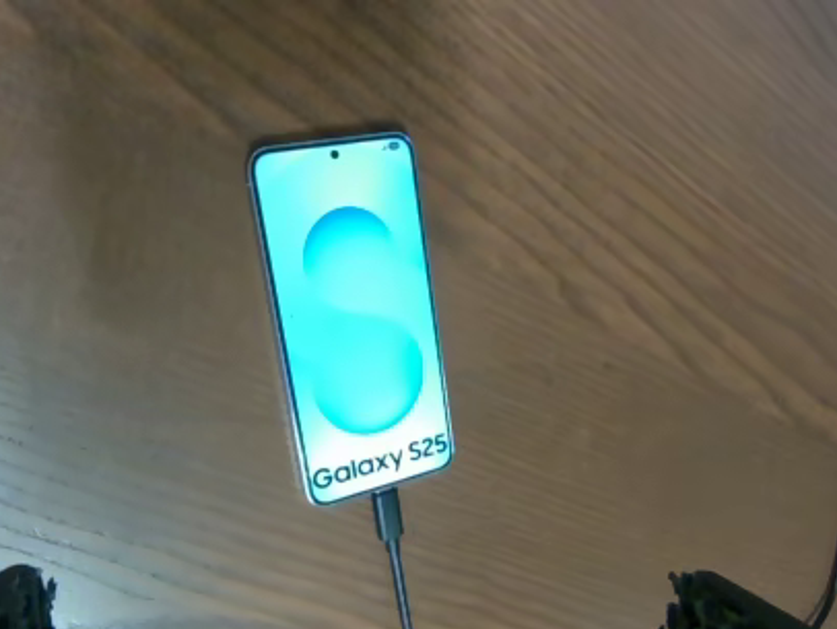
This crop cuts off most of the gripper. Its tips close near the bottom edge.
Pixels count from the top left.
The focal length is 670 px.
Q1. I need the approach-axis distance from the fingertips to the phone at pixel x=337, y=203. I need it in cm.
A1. Around 19.6 centimeters to go.

